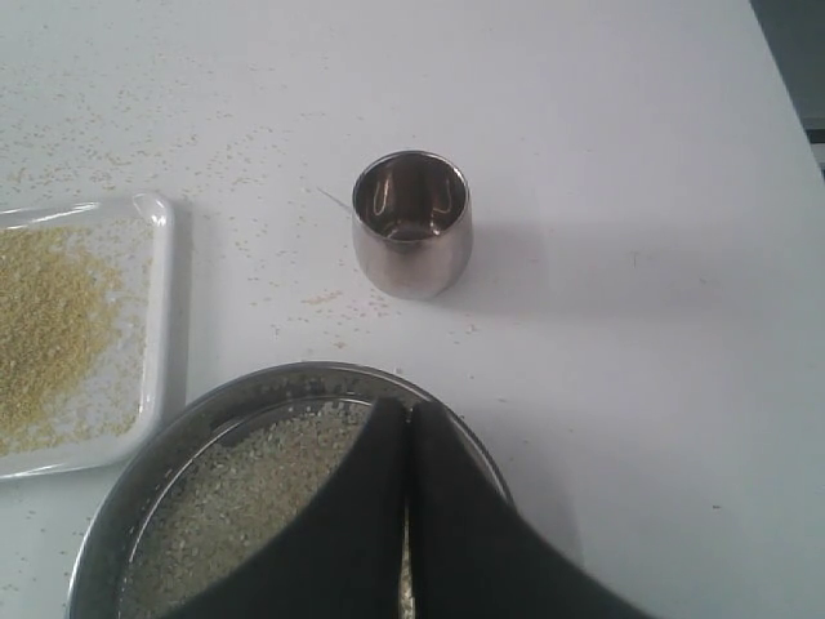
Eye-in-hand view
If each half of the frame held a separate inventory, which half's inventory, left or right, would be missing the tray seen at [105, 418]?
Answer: right
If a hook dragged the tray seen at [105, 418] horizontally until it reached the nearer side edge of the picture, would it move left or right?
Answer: left
